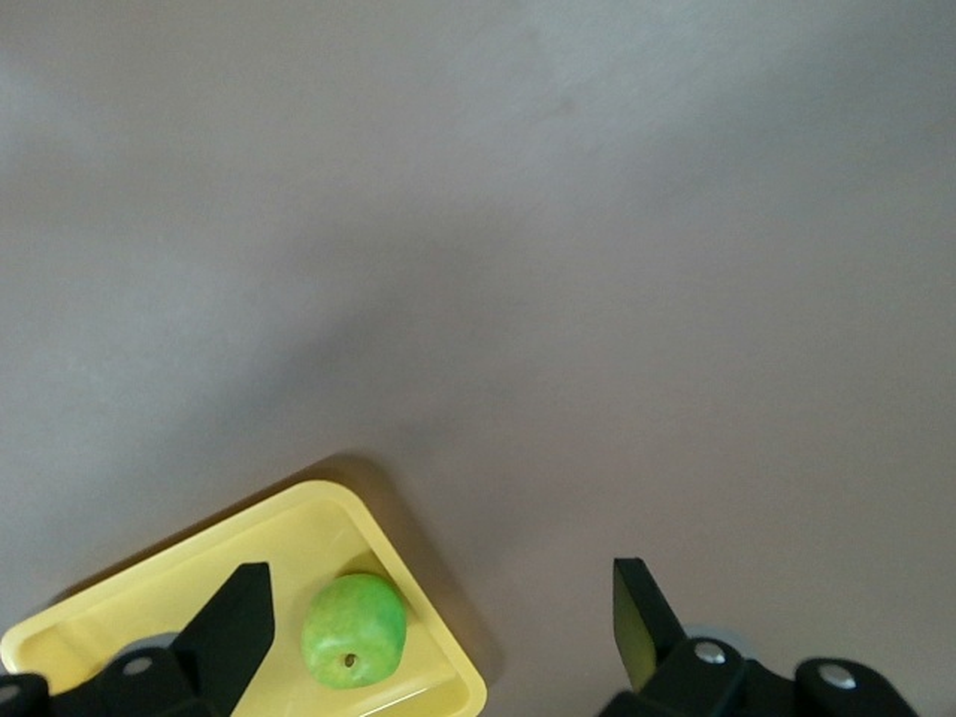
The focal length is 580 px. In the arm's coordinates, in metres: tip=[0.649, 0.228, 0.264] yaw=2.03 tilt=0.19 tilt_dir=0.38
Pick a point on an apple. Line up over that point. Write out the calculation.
Apple: at (354, 629)
Going straight down, the gripper lands at: (467, 333)
Offset right in the image ≈ -0.085 m
Offset up in the image ≈ -0.203 m
Image right, in the arm's axes = (cos(yaw), sin(yaw)) = (cos(2.03), sin(2.03)) = (-0.443, 0.896)
Image up, in the arm's axes = (-sin(yaw), cos(yaw)) = (-0.896, -0.443)
Move = offset right · image right + offset up · image up = -0.085 · (-0.443, 0.896) + (-0.203) · (-0.896, -0.443) = (0.220, 0.014) m
New position = tip + move = (0.649, 0.228) + (0.220, 0.014) = (0.869, 0.242) m
Length of the move = √(0.220² + 0.014²) = 0.220 m
Already lined up (within 0.02 m)? 0.220 ≥ 0.02, so no
